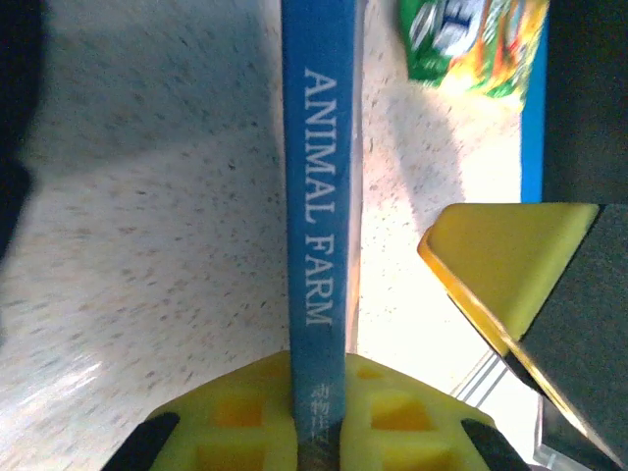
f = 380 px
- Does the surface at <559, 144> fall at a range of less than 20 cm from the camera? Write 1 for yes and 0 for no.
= 0
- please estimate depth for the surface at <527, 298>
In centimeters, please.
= 8.5
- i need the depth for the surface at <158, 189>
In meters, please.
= 0.151
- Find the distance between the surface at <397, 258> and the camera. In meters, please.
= 0.262
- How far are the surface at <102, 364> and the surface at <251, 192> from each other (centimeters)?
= 9.4
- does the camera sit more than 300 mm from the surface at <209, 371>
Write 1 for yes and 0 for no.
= 0
